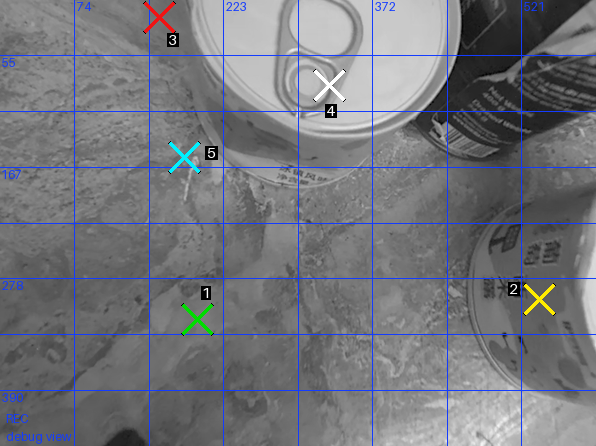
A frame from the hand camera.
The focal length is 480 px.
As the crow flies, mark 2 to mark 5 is 13 centimetres.
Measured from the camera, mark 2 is 14 centimetres away.
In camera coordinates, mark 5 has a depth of 17 centimetres.
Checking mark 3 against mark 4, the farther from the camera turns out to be mark 3.
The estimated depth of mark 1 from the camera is 17 centimetres.
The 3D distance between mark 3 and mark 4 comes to 9 centimetres.
